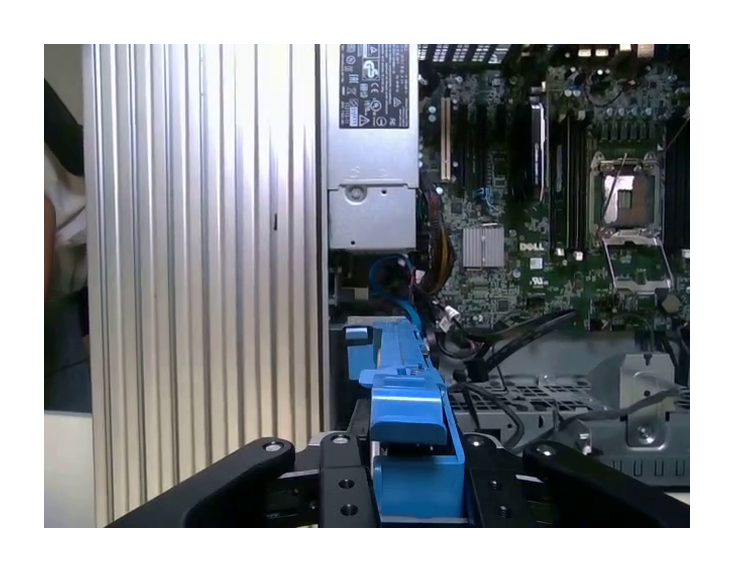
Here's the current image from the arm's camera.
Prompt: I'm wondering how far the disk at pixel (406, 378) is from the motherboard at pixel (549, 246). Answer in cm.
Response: 35.7 centimetres

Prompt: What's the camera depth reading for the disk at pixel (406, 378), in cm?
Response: 13.0 centimetres

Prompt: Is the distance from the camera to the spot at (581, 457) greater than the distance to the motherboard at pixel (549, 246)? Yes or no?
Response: No

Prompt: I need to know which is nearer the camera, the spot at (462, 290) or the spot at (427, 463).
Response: The spot at (427, 463)

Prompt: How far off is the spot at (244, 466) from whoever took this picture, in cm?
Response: 9.9 centimetres

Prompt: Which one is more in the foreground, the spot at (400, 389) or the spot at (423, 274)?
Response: The spot at (400, 389)

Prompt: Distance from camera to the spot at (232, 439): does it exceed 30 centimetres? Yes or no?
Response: Yes

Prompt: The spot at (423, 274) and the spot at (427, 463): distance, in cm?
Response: 29.5 centimetres

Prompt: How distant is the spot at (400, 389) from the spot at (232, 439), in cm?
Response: 40.7 centimetres

